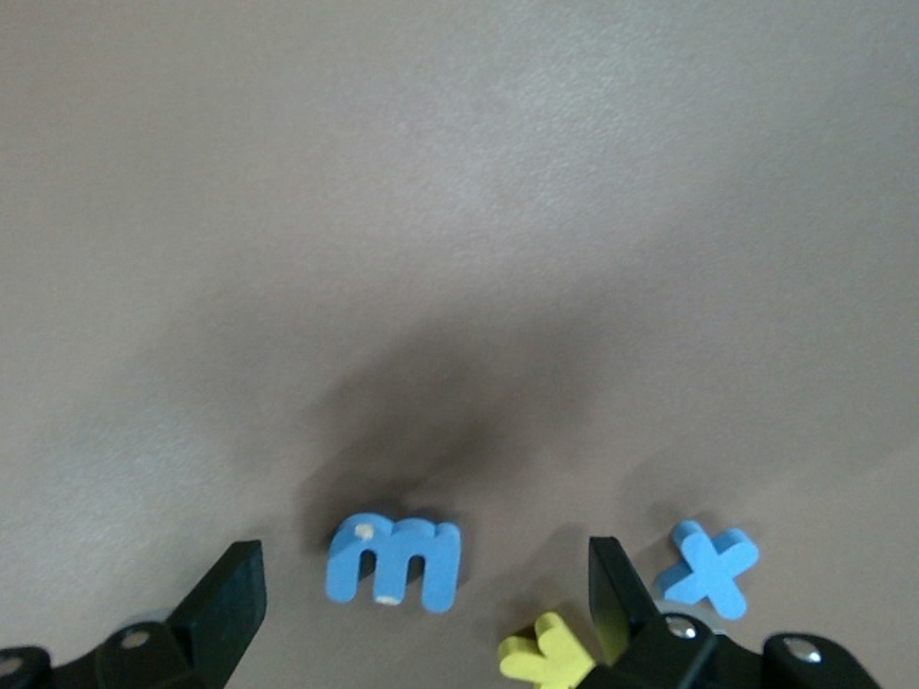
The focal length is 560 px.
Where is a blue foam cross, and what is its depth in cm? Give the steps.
Position in the image: (715, 560)
Edge pixels: (699, 602), (720, 534)
Apparent span = √((720 − 699)² + (602 − 534)²) = 71 px
Actual span ≈ 2.0 cm
Depth = focal length × actual span ÷ apparent span = 560 × 2.0 ÷ 71 = 15.8 cm
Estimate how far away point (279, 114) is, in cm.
14.2
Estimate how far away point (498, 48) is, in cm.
14.0
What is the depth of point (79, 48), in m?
0.139
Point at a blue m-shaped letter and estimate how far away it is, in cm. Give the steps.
Position in the image: (397, 541)
Edge pixels: (389, 602), (398, 521)
Apparent span = √((398 − 389)² + (602 − 521)²) = 81 px
Actual span ≈ 2.3 cm
Depth = focal length × actual span ÷ apparent span = 560 × 2.3 ÷ 81 = 15.9 cm
